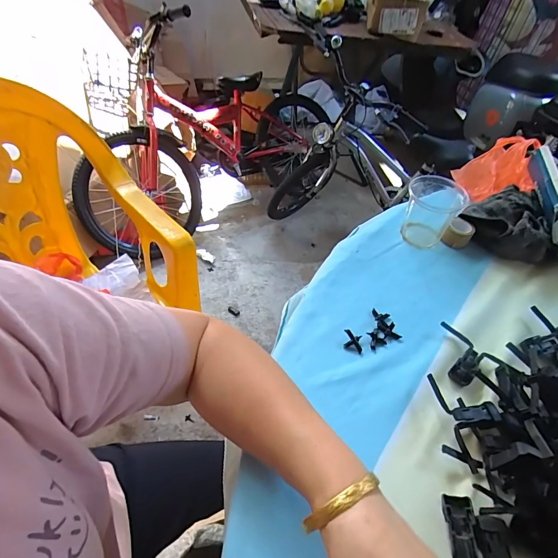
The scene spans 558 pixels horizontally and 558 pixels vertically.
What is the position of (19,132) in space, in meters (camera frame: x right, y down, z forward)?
(-0.574, -0.324, 0.805)

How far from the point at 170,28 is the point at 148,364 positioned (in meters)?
2.406

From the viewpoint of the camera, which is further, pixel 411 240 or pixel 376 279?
pixel 411 240

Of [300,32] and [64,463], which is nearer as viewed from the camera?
[64,463]

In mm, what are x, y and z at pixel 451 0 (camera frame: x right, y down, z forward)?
(981, -1581, 2067)

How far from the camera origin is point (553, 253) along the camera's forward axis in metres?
0.490

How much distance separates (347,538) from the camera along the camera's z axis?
7.45 inches

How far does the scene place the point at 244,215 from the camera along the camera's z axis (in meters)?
1.876

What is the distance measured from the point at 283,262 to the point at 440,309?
1.236 metres

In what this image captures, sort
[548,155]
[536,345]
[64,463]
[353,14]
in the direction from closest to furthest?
[64,463]
[536,345]
[548,155]
[353,14]

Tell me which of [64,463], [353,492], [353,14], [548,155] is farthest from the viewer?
[353,14]

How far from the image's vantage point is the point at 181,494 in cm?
56.3

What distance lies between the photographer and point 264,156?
188.4 cm

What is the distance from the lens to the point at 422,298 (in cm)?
42.9

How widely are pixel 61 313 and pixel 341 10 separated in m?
1.794

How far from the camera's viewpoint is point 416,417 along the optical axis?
332 millimetres

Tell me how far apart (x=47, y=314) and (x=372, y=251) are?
38.0 centimetres

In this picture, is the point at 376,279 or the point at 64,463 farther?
the point at 376,279

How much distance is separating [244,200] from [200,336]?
68.16 inches

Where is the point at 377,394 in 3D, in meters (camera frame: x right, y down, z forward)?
(0.093, 0.109, 0.344)

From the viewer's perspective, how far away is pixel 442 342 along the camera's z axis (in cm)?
38.6

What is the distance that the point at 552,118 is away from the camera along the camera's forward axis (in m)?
1.643

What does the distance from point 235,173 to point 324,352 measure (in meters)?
1.606
